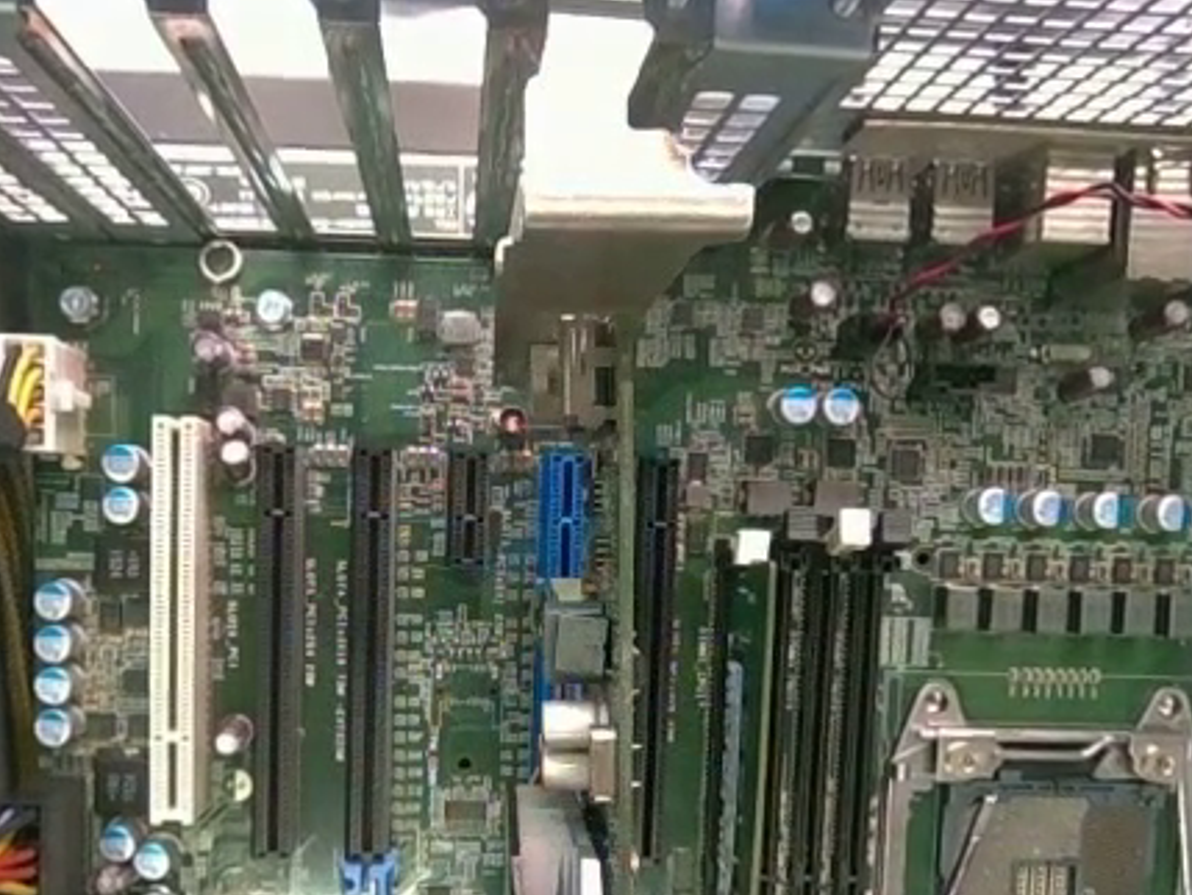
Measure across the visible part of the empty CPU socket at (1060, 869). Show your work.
Real span ≈ 7.1 cm
Edges: (885, 863), (1179, 874)
Span in the image = √((1179 - 885)² + (874 - 863)²) = 294 px
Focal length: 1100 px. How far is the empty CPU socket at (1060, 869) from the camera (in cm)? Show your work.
Distance from the camera = focal length × real span / span in the image = 1100 × 7.1 / 294 = 26.6 cm
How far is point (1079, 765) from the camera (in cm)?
25.1
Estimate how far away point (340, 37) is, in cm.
13.5
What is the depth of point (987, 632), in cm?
24.9
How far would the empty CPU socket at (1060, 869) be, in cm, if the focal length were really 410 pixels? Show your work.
Distance from the camera = focal length × real span / span in the image = 410 × 7.1 / 294 = 9.9 cm
